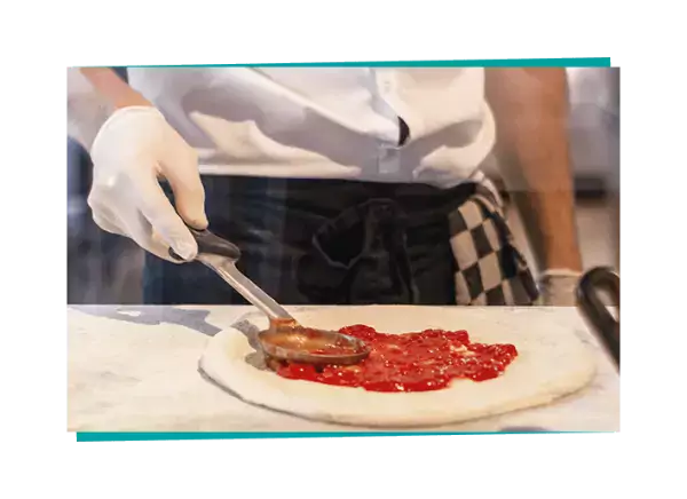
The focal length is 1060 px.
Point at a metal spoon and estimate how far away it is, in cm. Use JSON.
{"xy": [279, 318], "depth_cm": 92.1}
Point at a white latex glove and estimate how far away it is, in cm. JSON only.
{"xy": [139, 183], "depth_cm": 89.6}
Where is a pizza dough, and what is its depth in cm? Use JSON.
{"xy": [448, 405], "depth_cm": 83.1}
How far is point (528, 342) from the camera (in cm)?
92.8
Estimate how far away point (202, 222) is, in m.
0.912
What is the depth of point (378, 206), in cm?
92.1
